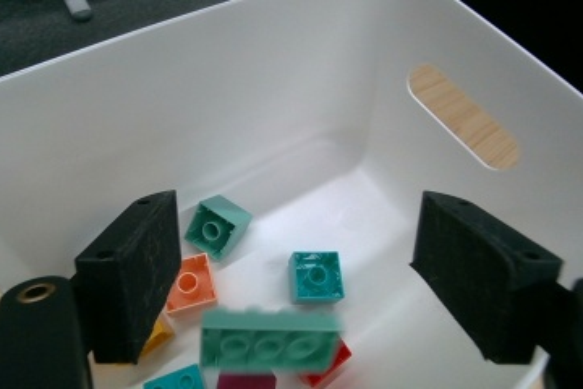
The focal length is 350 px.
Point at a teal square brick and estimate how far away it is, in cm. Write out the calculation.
Position in the image: (314, 274)
Endpoints: (290, 278), (340, 275)
Size in pixels = √((340 − 290)² + (278 − 275)²) = 50 px
Physical size ≈ 3.3 cm
Distance = focal length × physical size / size in pixels = 350 × 3.3 / 50 = 23.1 cm
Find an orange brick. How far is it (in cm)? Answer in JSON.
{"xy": [193, 290], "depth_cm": 21.3}
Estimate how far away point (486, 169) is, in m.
0.21
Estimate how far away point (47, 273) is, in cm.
20.3
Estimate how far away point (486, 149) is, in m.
0.34
